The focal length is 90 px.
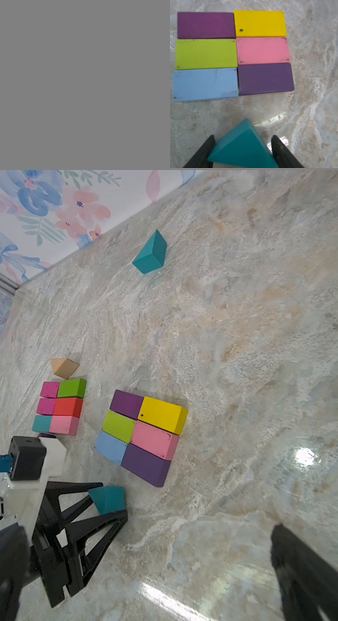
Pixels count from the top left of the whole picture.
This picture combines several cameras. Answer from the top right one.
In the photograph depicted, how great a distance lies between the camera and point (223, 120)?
0.324ft

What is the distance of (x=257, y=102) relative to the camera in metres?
0.111

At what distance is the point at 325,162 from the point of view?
0.394 ft

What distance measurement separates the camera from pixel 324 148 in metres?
0.122

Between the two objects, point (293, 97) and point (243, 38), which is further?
point (293, 97)

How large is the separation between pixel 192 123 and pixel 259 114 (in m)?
0.072

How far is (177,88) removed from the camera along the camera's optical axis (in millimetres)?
80

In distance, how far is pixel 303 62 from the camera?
134 millimetres

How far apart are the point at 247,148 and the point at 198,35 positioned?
10.9cm

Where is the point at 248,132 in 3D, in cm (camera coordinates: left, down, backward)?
(0.5, 3.5, -7.1)

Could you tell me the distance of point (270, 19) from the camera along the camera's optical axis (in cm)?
11.4

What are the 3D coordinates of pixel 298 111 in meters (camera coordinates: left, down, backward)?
(-0.053, 0.032, -0.122)

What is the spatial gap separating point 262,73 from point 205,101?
6.8 cm

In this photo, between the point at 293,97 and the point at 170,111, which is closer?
the point at 170,111

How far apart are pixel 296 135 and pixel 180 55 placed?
0.492 ft

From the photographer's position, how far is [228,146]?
0.069m

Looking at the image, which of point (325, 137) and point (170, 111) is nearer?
point (170, 111)
